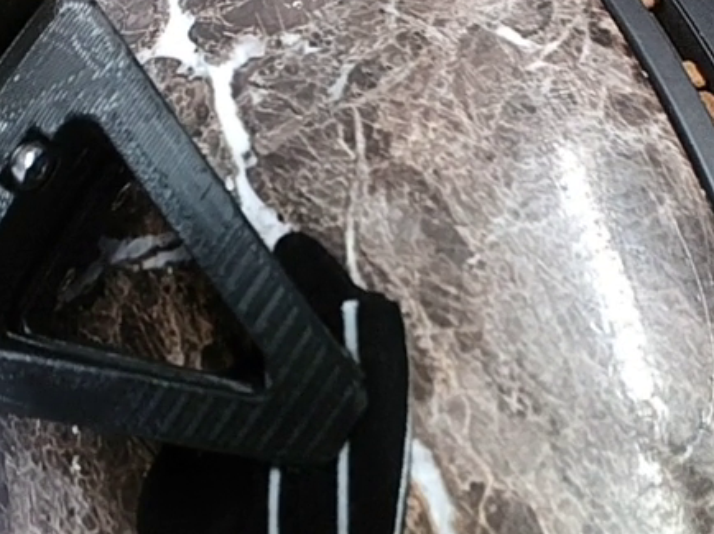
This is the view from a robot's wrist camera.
- How much farther from the viewer is the surface at [331, 224] than the surface at [51, 363]? A rough figure will do.
- ~50 mm.
- How much farther from the viewer is the surface at [324, 171] than the surface at [224, 521]? A rough figure will do.
- ~28 mm.
- How much farther from the viewer is the surface at [389, 30] than the surface at [316, 501]? A rough figure will do.
- ~44 mm.
- What's the distance from my viewpoint to the surface at [420, 426]? A rough figure will do.
- ~102 mm.
- The surface at [51, 363] to the surface at [316, 501], how far? A rough figure will do.
- ~49 mm.
